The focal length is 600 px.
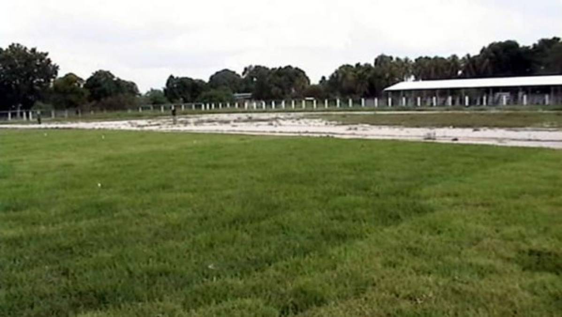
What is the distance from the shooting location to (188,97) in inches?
3049

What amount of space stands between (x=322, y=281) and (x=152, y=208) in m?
3.20

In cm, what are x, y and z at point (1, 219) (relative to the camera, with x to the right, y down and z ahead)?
(-292, 64, 630)

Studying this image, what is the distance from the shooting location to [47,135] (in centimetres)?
2552

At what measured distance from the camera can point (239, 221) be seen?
19.1ft

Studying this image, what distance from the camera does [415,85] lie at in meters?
61.8

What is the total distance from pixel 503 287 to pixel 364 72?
7108 cm

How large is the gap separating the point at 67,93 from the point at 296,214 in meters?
64.4

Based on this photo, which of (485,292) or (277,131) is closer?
(485,292)

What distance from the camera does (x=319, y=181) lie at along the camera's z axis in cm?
832

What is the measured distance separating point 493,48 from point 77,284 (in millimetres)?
77259

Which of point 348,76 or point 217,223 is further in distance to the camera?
point 348,76

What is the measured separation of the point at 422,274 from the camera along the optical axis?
4.08m

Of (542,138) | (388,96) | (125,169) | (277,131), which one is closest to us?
(125,169)

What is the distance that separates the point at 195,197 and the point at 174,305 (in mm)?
3684

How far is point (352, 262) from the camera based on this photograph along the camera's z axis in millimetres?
4371

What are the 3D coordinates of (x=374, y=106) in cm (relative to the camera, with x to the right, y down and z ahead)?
(838, -462, 5403)

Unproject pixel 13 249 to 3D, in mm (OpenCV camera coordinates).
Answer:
(-2211, 753, 4992)

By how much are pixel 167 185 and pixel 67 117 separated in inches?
2070

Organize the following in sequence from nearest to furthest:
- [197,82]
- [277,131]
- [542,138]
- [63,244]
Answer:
[63,244] → [542,138] → [277,131] → [197,82]

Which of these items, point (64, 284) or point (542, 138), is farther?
point (542, 138)

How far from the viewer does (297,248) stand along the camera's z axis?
4.80 m

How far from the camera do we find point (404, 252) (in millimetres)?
4633
